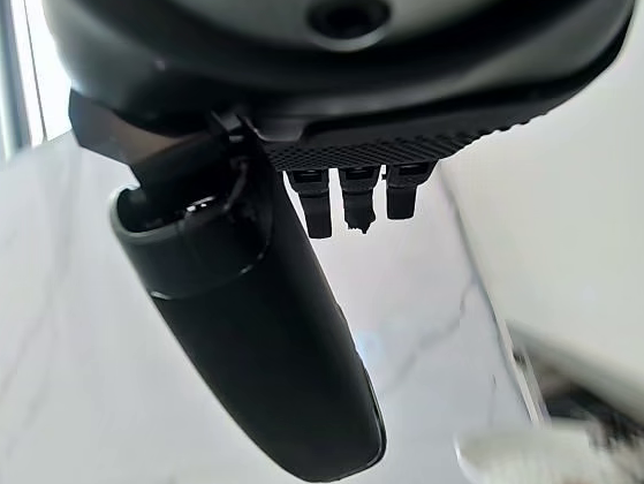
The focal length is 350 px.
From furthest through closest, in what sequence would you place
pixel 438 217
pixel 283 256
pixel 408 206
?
1. pixel 438 217
2. pixel 408 206
3. pixel 283 256

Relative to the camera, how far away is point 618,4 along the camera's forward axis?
0.045 m

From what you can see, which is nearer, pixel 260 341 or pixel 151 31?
pixel 151 31

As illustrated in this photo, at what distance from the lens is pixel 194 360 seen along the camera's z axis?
67 mm

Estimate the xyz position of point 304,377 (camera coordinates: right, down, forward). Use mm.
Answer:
(-4, 28, 70)

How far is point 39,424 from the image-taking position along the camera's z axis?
699 millimetres

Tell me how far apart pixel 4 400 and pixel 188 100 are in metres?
1.040

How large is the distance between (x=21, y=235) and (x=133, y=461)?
56.3cm

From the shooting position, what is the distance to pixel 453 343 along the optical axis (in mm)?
551

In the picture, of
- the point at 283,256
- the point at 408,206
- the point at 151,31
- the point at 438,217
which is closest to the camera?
the point at 151,31

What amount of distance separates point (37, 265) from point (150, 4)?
94.3cm

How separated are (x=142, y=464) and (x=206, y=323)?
76.5 centimetres

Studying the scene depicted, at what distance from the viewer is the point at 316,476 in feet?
0.274

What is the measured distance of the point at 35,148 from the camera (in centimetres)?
79.1

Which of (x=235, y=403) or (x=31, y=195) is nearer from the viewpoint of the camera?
(x=235, y=403)

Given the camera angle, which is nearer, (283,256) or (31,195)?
(283,256)

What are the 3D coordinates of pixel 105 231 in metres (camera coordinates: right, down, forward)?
(-0.456, -0.023, 0.715)

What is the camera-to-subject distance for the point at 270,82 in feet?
0.159

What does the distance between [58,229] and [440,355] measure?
2.696 ft

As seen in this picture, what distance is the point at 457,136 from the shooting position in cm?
6.7

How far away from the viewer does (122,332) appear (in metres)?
0.672

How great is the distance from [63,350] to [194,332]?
2.799 ft

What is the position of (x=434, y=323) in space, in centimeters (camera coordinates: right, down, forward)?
(18.2, 13.2, 56.2)
